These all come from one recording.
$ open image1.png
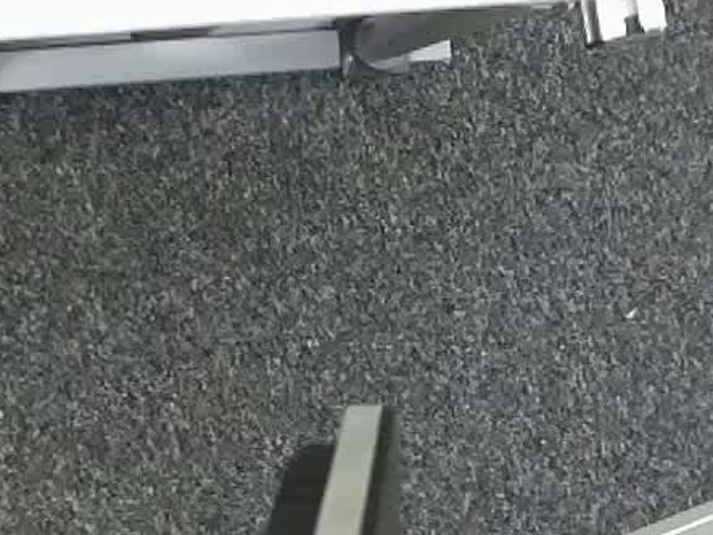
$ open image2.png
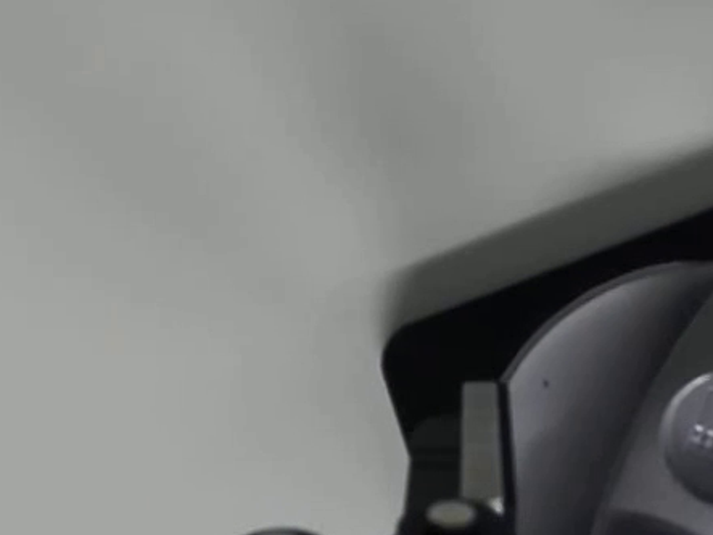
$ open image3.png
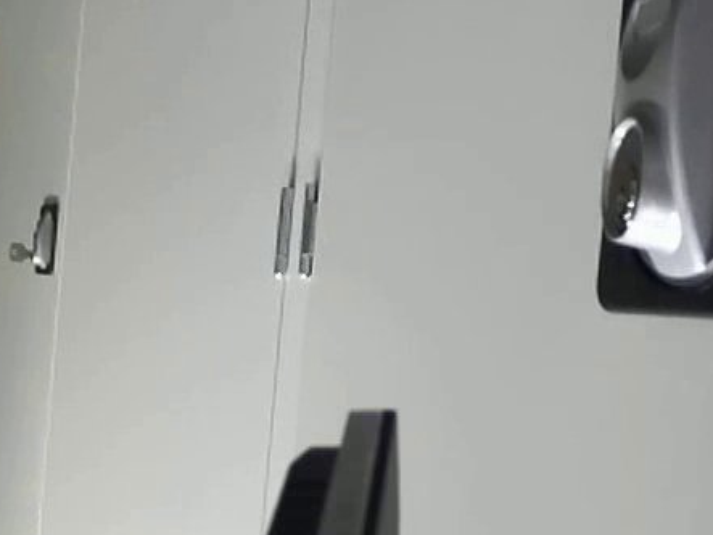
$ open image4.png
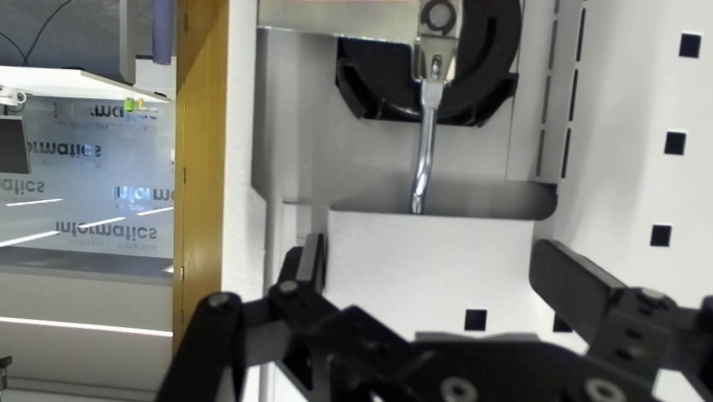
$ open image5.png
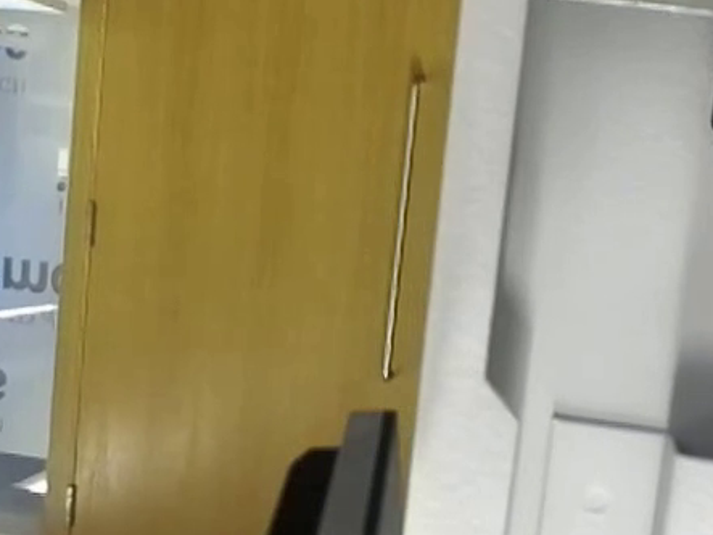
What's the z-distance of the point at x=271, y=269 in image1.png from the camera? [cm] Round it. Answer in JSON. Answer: {"answer_cm": 130}
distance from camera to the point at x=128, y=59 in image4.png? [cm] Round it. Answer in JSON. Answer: {"answer_cm": 215}
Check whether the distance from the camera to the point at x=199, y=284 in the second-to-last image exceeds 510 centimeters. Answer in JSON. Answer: {"answer": false}
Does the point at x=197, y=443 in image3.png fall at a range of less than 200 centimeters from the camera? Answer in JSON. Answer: {"answer": true}
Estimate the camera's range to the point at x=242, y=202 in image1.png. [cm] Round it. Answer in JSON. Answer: {"answer_cm": 128}
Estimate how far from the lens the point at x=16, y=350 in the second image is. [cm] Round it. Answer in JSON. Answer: {"answer_cm": 22}
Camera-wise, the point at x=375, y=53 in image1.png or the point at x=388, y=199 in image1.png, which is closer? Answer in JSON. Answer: {"answer": "point at x=375, y=53 in image1.png"}
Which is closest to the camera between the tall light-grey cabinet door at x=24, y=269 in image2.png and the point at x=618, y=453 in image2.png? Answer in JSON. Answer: {"answer": "point at x=618, y=453 in image2.png"}
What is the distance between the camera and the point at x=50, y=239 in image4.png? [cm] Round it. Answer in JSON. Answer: {"answer_cm": 277}
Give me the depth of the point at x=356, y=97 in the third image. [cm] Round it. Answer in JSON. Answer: {"answer_cm": 71}
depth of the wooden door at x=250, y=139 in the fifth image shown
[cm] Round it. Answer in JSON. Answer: {"answer_cm": 258}
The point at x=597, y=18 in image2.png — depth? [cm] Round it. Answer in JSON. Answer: {"answer_cm": 20}
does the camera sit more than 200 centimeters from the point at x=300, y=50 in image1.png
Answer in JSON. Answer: {"answer": false}
